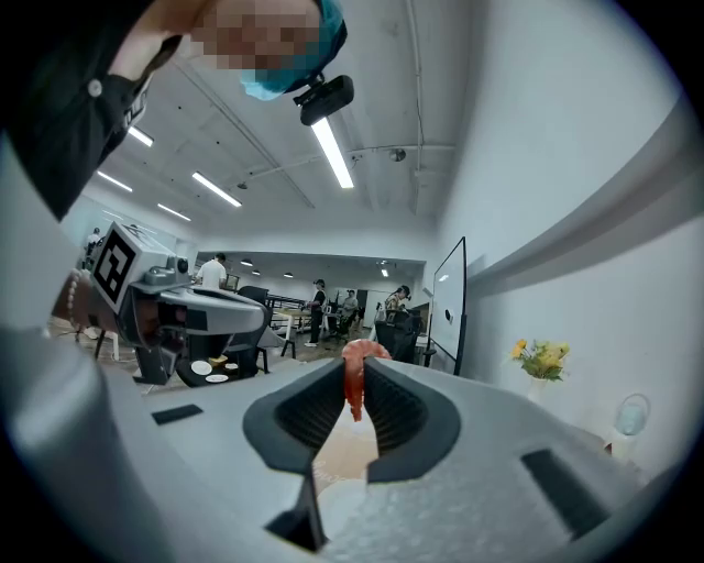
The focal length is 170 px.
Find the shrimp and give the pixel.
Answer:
[353,383]

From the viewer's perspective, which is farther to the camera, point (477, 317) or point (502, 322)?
point (477, 317)

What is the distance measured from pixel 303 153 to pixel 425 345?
360.7 centimetres

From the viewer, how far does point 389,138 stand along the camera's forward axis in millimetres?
1781

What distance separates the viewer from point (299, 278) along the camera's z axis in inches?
219.66

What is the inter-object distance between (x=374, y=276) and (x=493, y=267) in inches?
164.54

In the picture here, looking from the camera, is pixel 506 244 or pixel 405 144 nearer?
pixel 506 244

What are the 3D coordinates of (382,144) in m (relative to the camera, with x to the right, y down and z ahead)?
(0.404, -1.853, 1.911)

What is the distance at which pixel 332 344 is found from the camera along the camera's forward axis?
14.331 feet

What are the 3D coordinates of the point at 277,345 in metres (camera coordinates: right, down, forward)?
(-0.859, 0.771, 1.722)

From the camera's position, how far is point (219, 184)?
3.413m

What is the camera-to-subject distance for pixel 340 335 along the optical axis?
4.975 metres

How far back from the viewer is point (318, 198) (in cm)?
363.3

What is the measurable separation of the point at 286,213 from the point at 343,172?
279.2cm

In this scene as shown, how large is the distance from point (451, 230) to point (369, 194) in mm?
1687

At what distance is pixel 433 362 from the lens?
8.324ft

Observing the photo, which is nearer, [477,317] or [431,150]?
[477,317]

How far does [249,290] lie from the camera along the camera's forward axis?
56.46 inches
